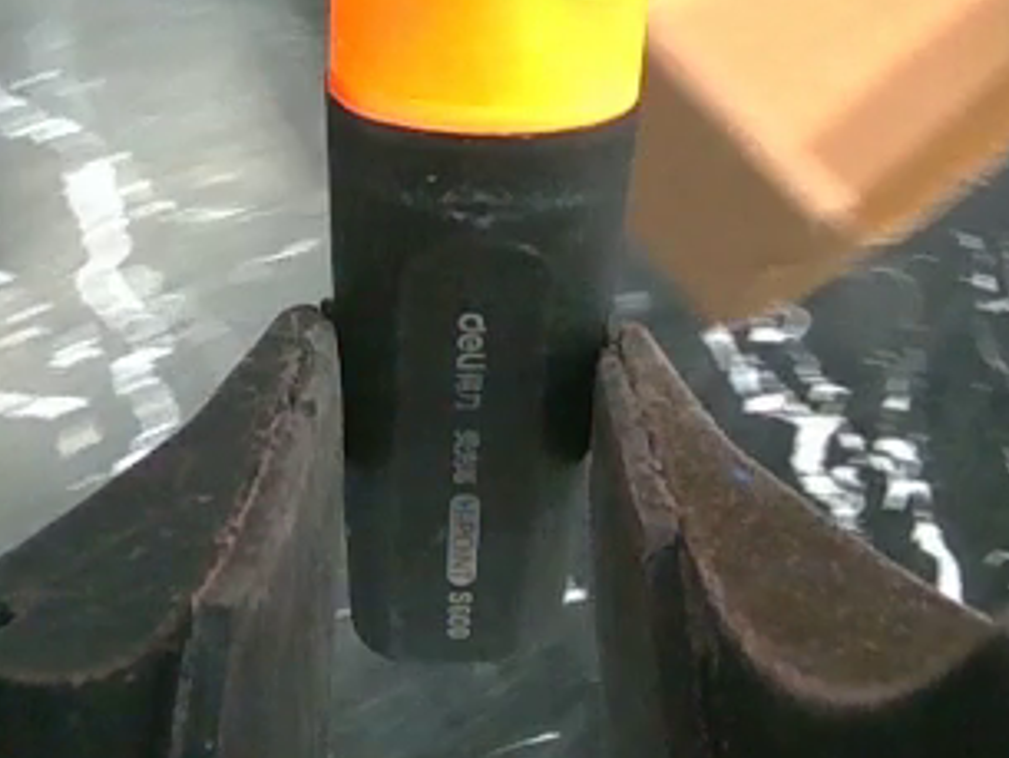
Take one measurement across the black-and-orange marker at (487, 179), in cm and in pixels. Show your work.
Real size ≈ 2.6 cm
Edge pixels: (328, 169), (625, 188)
Apparent size = √((625 - 328)² + (188 - 169)²) = 298 px
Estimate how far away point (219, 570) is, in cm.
8.2
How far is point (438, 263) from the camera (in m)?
0.123
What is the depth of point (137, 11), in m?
0.251
